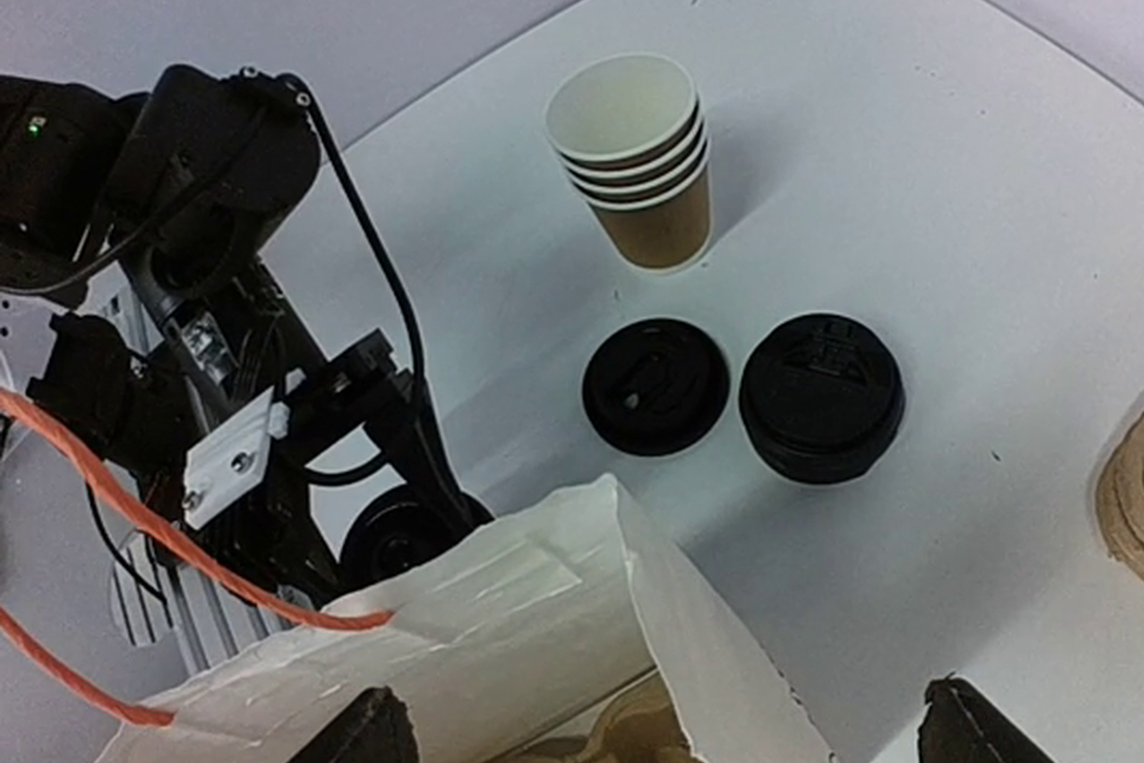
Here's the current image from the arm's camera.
Query: I'm wondering whether the black lid located at (821, 399) is less wide than 4 centimetres.
Result: no
Query: please estimate depth for the black lid located at (821, 399)
Result: 38.5 centimetres
